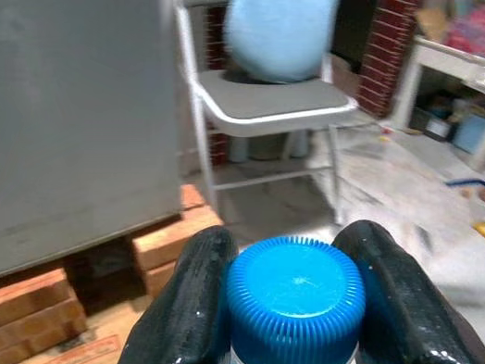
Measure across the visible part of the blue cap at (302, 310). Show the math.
Actual size ≈ 2.6 cm
Endpoints: (230, 310), (364, 310)
Size in the image = 364 − 230 = 134 px
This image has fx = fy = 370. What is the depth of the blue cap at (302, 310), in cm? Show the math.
Distance from the camera = focal length × actual size ÷ size in the image = 370 × 2.6 ÷ 134 = 7.2 cm
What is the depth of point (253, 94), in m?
0.969
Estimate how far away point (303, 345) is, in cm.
6.8
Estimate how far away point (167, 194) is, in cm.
83.1
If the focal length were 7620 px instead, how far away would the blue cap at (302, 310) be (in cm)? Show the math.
Distance from the camera = focal length × actual size ÷ size in the image = 7620 × 2.6 ÷ 134 = 147.9 cm
